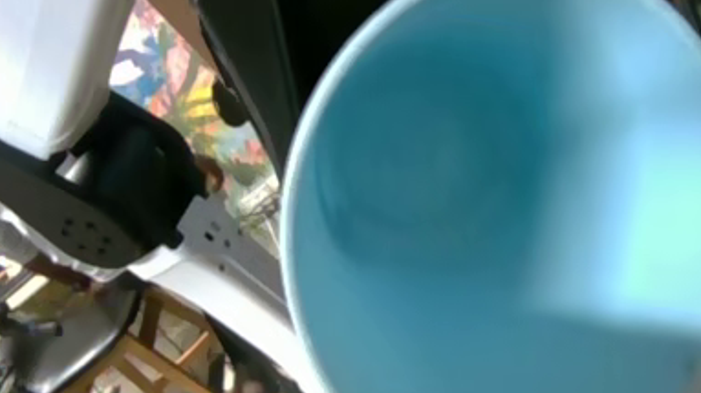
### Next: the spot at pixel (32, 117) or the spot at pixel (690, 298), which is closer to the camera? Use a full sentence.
Of the two, the spot at pixel (32, 117) and the spot at pixel (690, 298), the one nearest the camera is the spot at pixel (690, 298).

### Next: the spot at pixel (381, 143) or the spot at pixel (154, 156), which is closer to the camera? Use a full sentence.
Of the two, the spot at pixel (381, 143) and the spot at pixel (154, 156), the one nearest the camera is the spot at pixel (381, 143).

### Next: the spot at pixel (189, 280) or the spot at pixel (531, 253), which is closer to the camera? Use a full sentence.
Of the two, the spot at pixel (189, 280) and the spot at pixel (531, 253), the one nearest the camera is the spot at pixel (531, 253).

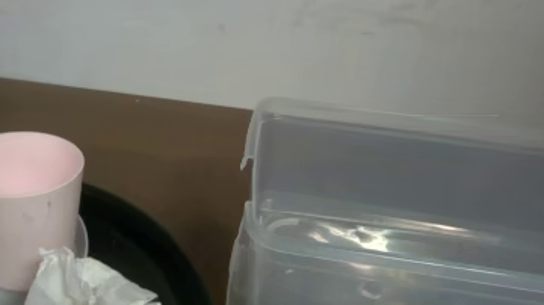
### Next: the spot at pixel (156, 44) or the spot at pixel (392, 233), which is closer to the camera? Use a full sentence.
Of the two, the spot at pixel (156, 44) and the spot at pixel (392, 233), the one nearest the camera is the spot at pixel (392, 233).

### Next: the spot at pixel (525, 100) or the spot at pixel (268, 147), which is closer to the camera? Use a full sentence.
Of the two, the spot at pixel (525, 100) and the spot at pixel (268, 147), the one nearest the camera is the spot at pixel (268, 147).

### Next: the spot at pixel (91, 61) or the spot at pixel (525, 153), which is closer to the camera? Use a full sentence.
Of the two, the spot at pixel (91, 61) and the spot at pixel (525, 153), the one nearest the camera is the spot at pixel (525, 153).

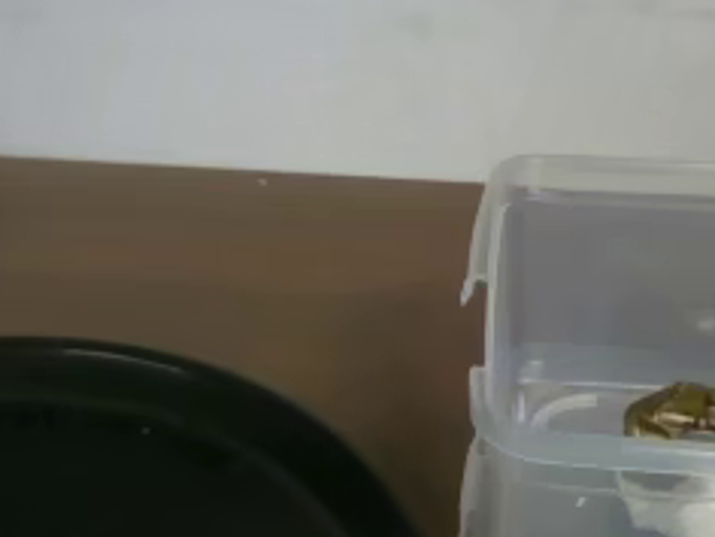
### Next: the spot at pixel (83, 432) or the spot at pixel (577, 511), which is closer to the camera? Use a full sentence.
Of the two, the spot at pixel (83, 432) and the spot at pixel (577, 511), the one nearest the camera is the spot at pixel (577, 511).

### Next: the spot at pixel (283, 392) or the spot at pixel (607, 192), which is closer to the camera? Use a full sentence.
Of the two, the spot at pixel (283, 392) and the spot at pixel (607, 192), the one nearest the camera is the spot at pixel (607, 192).

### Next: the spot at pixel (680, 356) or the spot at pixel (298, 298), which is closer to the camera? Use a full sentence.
Of the two, the spot at pixel (680, 356) and the spot at pixel (298, 298), the one nearest the camera is the spot at pixel (680, 356).

